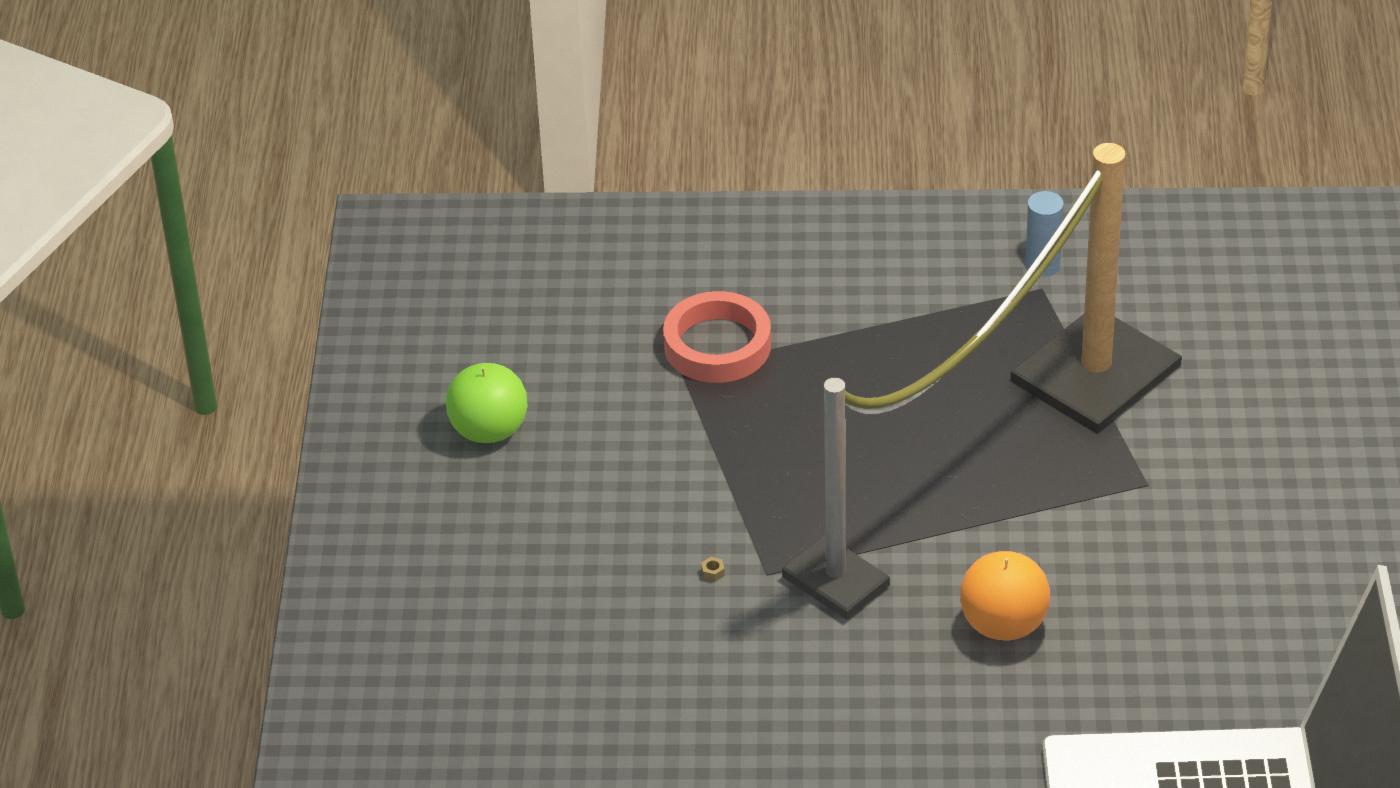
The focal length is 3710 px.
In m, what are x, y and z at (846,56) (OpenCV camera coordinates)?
(0.195, -0.449, 4.945)

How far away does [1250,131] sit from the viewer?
15.779ft

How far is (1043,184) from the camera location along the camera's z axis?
15.573ft

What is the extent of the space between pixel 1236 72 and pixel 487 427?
177.3 cm

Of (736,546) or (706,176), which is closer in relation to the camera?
(736,546)

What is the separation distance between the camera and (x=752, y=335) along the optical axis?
357.8 cm

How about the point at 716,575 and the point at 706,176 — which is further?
the point at 706,176

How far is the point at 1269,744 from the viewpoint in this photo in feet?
10.41

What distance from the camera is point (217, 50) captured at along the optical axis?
499.5cm

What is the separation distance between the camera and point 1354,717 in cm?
305.3

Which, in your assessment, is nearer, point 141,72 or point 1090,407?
point 1090,407

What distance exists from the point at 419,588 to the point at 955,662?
48.9 centimetres

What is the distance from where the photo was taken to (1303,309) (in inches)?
140.97

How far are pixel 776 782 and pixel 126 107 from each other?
1.40m

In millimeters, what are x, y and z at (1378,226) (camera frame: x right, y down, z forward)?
(669, -165, 3664)

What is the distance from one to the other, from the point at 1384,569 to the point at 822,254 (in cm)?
80.6

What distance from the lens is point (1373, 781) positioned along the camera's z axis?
2.99 m
